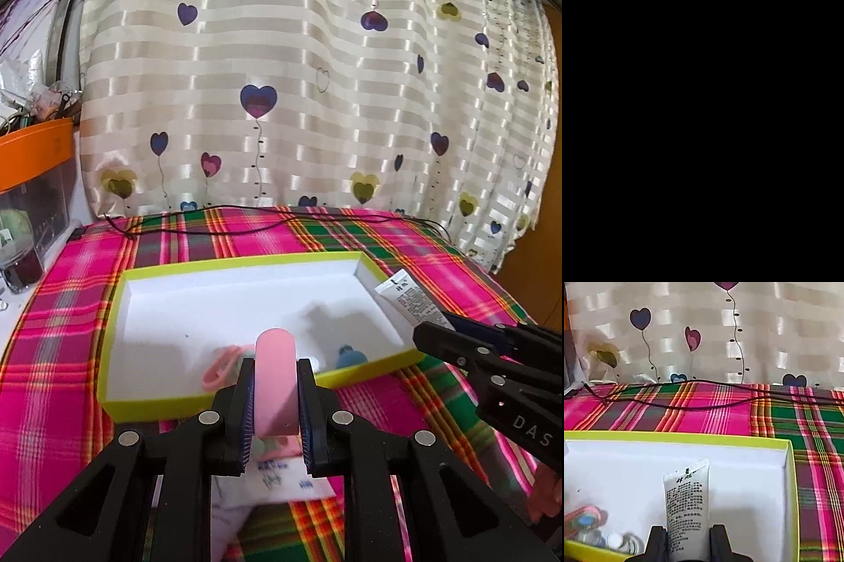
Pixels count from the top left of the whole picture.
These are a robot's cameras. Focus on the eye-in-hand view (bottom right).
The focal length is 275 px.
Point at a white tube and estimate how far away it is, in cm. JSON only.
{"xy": [688, 510], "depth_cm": 12.4}
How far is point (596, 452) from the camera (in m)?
0.333
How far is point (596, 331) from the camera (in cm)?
46.9
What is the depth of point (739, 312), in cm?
42.3
